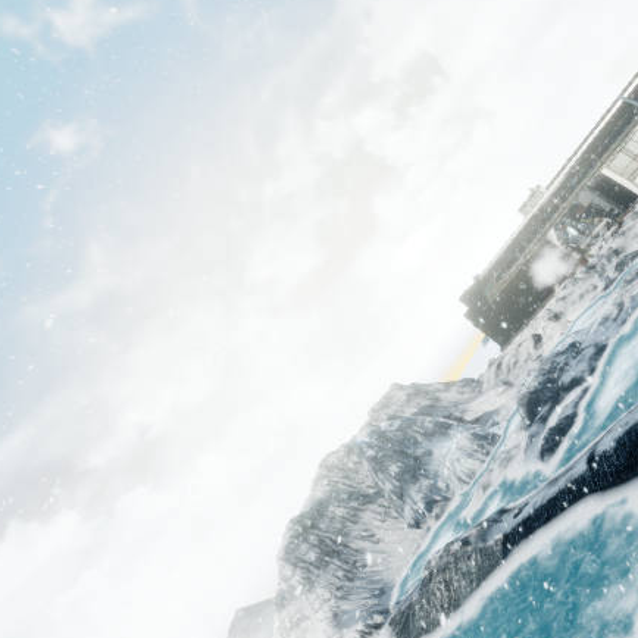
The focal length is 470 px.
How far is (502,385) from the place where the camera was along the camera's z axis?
94.5 feet

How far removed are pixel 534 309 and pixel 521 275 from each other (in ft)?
8.65

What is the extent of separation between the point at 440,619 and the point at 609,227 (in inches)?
979

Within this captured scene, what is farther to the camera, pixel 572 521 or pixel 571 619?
pixel 572 521

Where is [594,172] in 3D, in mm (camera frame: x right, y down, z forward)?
(17768, -9440, 28707)

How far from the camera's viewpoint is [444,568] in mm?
15799

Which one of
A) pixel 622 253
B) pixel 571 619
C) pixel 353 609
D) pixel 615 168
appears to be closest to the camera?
pixel 571 619

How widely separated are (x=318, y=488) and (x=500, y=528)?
18.1 metres

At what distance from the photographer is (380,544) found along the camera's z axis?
83.8 feet

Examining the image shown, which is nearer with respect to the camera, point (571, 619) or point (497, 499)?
point (571, 619)

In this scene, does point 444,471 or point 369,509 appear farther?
point 369,509

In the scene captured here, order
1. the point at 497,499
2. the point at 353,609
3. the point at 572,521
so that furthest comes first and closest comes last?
the point at 353,609, the point at 497,499, the point at 572,521

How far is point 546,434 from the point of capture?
1650cm

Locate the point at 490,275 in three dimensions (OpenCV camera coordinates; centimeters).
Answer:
(1365, -357, 3666)

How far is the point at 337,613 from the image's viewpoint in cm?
2203

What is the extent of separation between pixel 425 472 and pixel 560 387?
985 centimetres

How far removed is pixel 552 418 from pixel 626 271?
34.6 feet

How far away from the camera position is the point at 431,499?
79.8 feet

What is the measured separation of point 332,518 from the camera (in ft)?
91.3

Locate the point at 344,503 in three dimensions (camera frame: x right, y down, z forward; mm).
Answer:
(1581, 10392, 28625)

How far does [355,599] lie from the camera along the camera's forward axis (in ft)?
73.9

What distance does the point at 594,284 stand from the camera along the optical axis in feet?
85.7

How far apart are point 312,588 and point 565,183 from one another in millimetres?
29130
